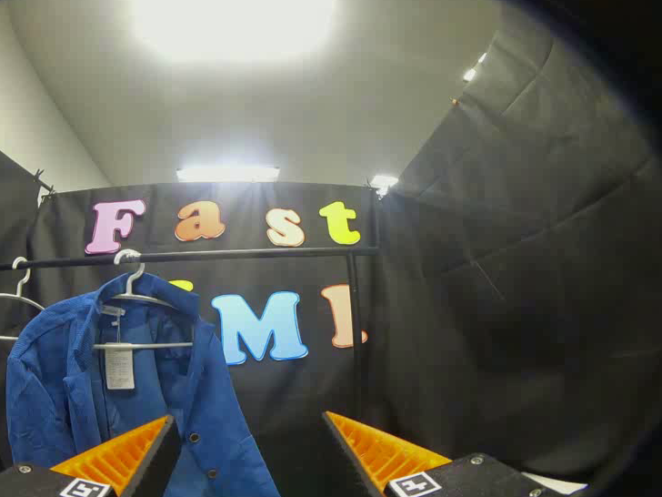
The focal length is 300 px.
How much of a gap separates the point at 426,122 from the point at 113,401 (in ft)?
10.562

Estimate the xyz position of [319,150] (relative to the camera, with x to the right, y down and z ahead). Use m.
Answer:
(-0.061, -1.148, 2.883)

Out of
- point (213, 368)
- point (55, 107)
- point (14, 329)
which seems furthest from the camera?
point (55, 107)

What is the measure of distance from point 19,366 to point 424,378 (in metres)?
1.149

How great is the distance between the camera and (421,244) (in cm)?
116.5

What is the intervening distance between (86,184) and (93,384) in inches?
110.69

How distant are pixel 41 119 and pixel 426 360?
3.044 m

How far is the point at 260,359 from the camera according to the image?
971mm

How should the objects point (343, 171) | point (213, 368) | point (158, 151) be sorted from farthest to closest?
point (343, 171)
point (158, 151)
point (213, 368)

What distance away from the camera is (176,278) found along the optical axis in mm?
1018

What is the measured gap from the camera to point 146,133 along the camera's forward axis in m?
2.086

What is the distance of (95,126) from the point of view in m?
1.746

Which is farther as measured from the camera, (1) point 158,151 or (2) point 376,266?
(1) point 158,151

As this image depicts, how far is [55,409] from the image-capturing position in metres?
0.204

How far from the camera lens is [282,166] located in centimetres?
300.6

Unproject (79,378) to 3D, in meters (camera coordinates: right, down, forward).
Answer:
(-0.293, 0.175, 0.217)

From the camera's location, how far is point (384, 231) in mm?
1461

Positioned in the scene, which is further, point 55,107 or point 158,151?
point 158,151

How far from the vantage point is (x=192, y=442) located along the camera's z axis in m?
0.399

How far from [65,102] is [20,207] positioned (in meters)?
1.509

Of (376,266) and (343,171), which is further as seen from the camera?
(343,171)

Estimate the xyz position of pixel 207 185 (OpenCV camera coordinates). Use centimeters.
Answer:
(-59.8, -37.9, 134.7)

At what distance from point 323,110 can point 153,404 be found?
265.8cm
